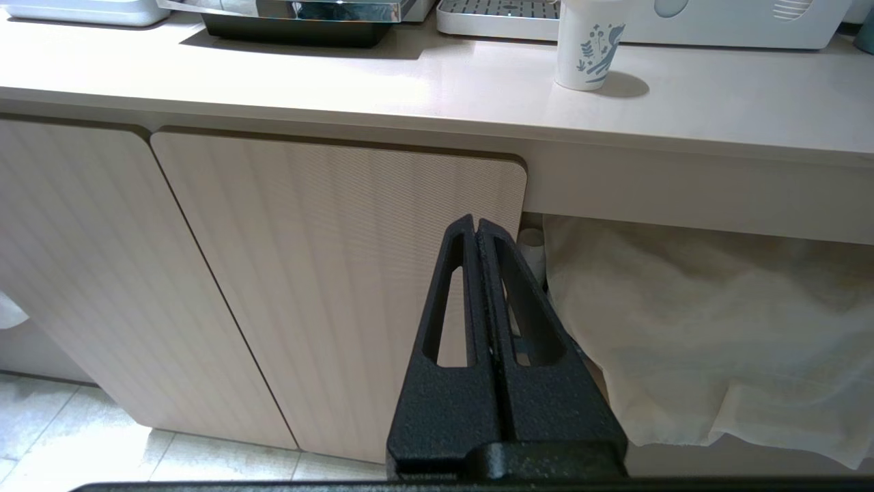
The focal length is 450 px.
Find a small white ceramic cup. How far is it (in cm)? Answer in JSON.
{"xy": [575, 69], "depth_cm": 45.1}
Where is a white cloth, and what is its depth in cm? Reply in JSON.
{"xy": [717, 318], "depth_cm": 68.8}
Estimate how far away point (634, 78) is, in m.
0.49
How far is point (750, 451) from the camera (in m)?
0.77
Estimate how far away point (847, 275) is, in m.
0.67
